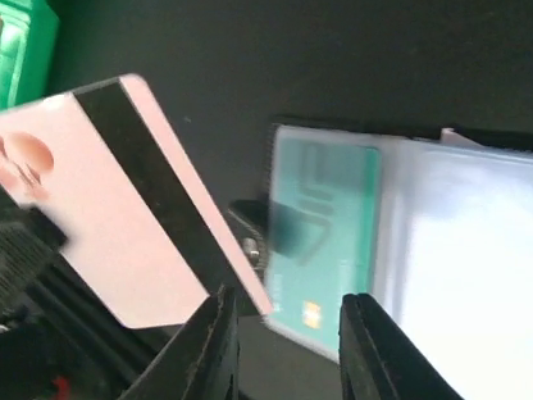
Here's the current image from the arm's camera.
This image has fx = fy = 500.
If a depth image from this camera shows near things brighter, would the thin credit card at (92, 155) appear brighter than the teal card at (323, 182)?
yes
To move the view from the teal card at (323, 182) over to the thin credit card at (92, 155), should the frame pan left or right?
left
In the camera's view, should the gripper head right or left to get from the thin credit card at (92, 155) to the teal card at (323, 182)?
right
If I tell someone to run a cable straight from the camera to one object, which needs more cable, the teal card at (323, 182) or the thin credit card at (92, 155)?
the teal card
